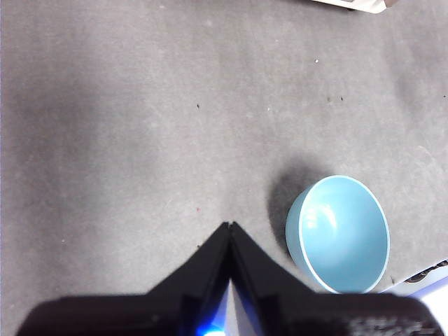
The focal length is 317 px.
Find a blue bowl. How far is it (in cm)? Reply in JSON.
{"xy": [340, 233], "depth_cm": 37.4}
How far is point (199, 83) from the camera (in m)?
0.344
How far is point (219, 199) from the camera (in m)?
0.328
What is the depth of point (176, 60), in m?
0.338
